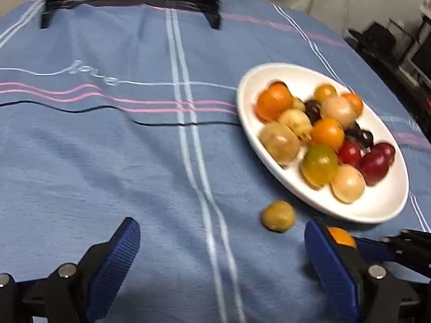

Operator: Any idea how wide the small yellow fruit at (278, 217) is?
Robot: About 3 cm.
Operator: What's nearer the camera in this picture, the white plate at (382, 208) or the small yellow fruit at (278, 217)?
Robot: The small yellow fruit.
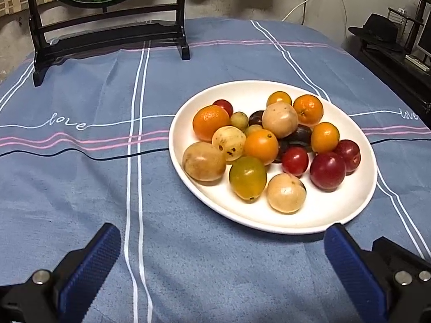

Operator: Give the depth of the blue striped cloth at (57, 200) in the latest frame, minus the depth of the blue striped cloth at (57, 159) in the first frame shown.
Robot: 5 cm.
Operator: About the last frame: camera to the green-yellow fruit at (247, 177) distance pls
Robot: About 24 cm.
